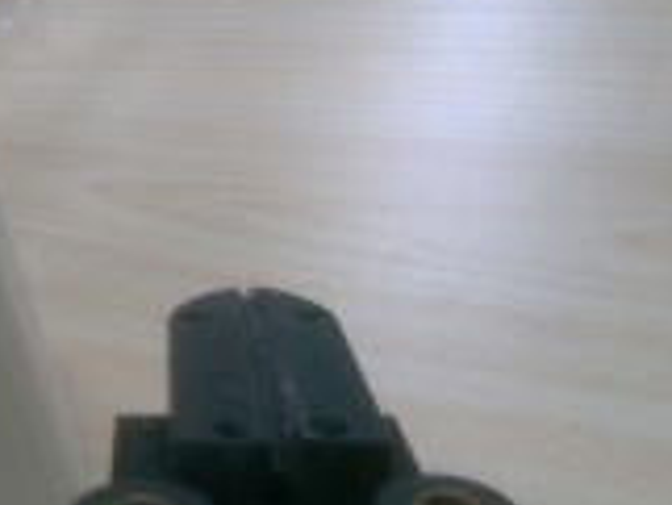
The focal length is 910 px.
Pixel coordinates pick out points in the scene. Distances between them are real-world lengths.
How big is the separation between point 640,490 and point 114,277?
132mm

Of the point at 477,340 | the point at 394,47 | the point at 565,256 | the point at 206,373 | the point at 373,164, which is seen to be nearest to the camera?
the point at 206,373

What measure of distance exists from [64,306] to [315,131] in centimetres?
10.3

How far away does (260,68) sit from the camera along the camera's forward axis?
32.7 centimetres

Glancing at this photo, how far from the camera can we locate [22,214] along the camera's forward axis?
26.1 cm

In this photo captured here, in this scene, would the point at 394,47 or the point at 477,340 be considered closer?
the point at 477,340

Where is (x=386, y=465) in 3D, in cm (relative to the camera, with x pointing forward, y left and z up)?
(8.0, -0.4, -1.9)

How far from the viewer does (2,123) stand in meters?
0.305

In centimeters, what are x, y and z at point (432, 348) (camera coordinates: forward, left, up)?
(21.4, -2.1, -2.2)

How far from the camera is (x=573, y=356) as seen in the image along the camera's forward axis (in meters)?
0.211

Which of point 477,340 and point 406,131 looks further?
point 406,131

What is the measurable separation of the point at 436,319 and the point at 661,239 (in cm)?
6.3

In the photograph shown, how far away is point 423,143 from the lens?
0.283 metres

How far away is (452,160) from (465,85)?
0.148 ft

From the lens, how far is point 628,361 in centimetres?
21.0

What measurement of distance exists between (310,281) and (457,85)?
10.8 centimetres

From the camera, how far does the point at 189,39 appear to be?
0.348 m

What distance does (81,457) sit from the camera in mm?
188

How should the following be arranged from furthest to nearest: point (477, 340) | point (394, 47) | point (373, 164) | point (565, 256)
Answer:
point (394, 47)
point (373, 164)
point (565, 256)
point (477, 340)

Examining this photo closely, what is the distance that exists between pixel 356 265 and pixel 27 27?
20.9cm

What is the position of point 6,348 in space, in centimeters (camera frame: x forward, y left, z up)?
(12.7, 4.8, -1.4)

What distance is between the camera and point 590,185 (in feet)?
0.863

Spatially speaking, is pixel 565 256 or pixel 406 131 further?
pixel 406 131
